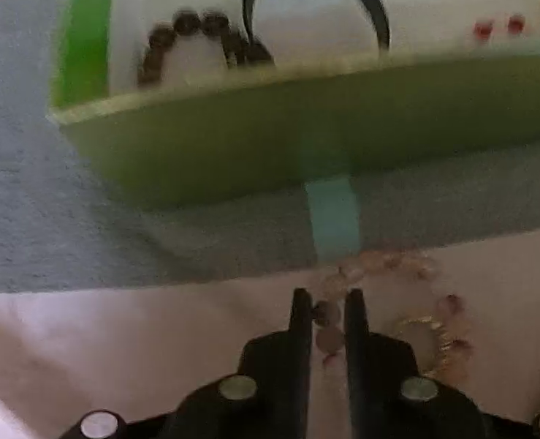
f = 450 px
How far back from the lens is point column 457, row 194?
around 5.9 inches
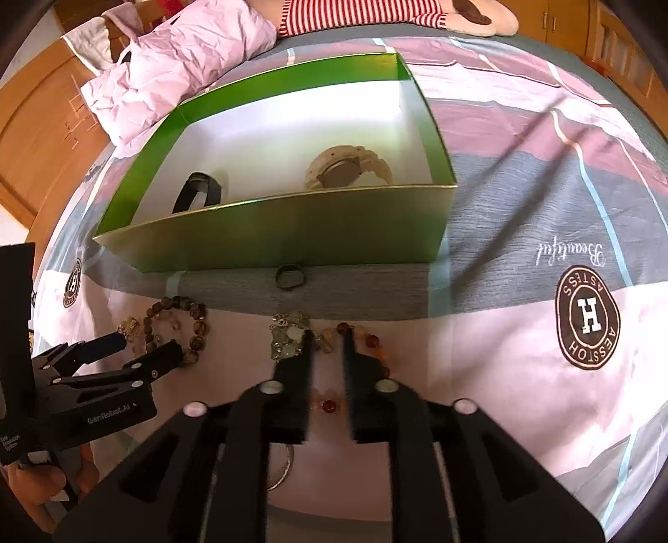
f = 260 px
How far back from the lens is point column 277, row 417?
around 2.7 inches
